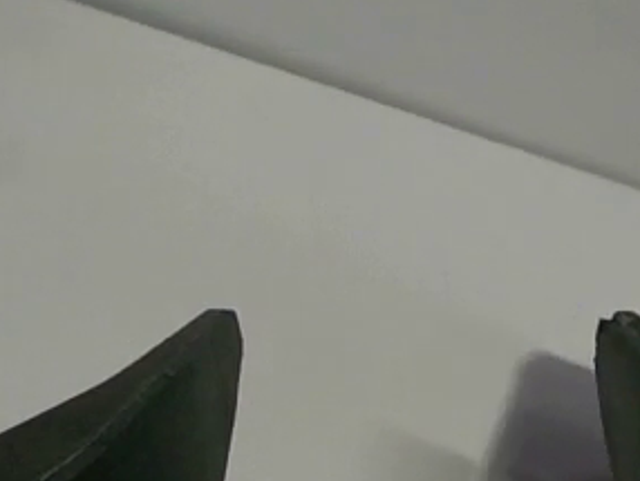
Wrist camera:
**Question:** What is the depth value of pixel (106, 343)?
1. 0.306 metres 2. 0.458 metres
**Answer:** 2

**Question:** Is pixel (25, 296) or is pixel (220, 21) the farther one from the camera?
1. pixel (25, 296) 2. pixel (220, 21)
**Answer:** 2

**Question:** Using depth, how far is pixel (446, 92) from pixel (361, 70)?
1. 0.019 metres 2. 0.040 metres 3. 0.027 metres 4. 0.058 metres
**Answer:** 4

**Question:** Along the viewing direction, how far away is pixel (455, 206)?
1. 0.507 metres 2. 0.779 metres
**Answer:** 1

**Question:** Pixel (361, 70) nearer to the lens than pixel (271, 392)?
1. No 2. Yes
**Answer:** 1

